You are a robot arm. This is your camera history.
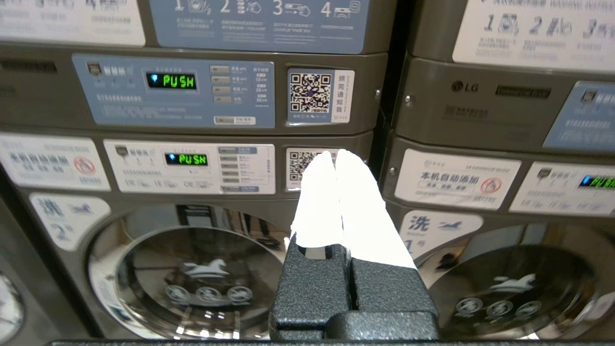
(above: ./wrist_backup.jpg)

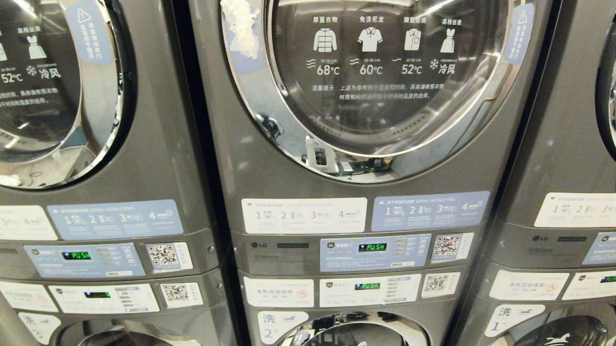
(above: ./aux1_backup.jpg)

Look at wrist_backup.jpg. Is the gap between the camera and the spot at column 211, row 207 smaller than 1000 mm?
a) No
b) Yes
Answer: b) Yes
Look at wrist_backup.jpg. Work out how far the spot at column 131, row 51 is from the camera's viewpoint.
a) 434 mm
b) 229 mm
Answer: a) 434 mm
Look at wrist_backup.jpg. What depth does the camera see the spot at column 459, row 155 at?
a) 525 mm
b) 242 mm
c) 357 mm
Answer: a) 525 mm
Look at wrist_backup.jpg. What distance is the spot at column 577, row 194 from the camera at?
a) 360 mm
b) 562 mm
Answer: b) 562 mm
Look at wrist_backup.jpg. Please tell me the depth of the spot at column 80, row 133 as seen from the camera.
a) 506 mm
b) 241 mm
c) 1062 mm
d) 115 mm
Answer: a) 506 mm
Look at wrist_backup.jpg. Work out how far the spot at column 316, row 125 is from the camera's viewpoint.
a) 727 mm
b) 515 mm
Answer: b) 515 mm
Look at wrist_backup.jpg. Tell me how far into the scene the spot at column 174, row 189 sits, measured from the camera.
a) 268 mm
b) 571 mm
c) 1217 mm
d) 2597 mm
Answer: b) 571 mm
